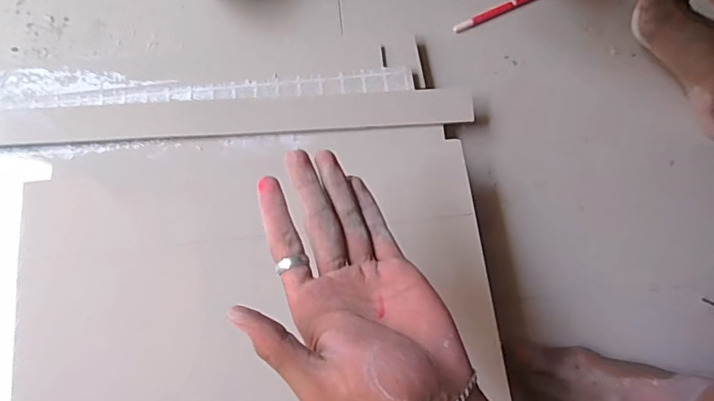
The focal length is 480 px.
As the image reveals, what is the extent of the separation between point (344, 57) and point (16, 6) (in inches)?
16.36

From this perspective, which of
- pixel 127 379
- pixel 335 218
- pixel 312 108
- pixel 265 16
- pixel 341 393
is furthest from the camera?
pixel 127 379

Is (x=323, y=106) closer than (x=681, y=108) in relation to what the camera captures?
Yes

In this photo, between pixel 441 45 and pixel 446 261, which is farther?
pixel 441 45

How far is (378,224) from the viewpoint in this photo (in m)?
0.33

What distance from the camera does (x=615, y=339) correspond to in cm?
54.4

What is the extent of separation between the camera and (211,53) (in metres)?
0.59

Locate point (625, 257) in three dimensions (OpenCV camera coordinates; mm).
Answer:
(304, 66, 586)

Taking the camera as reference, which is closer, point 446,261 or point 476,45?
point 446,261

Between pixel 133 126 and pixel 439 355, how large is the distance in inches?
15.76

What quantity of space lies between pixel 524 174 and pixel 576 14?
0.23 meters

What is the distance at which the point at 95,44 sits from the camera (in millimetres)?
567

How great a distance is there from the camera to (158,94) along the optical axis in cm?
51.8

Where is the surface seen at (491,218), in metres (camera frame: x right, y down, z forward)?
(0.149, 0.020, 0.562)

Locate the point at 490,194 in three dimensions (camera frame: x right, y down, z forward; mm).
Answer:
(150, -6, 571)

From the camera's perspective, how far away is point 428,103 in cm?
54.7

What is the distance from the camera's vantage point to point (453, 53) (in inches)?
24.21

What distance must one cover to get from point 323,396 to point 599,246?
1.466 ft

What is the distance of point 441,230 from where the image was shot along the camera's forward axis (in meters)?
0.49

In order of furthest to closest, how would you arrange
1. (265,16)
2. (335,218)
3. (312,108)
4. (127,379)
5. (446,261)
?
(127,379), (265,16), (312,108), (446,261), (335,218)

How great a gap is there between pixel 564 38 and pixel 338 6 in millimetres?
287

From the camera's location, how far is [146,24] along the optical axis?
1.913ft

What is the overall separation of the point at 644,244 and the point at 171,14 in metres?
0.63
